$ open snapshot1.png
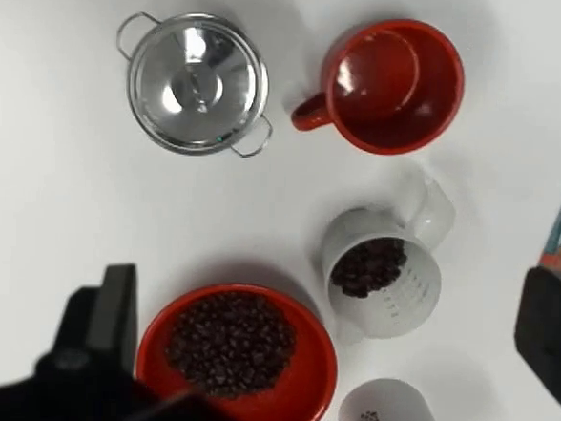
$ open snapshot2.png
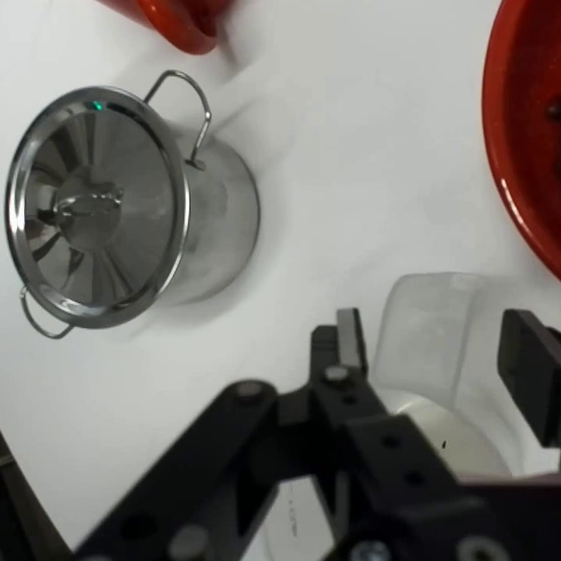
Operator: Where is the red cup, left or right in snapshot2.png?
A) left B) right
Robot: A)
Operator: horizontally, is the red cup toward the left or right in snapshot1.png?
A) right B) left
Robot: A)
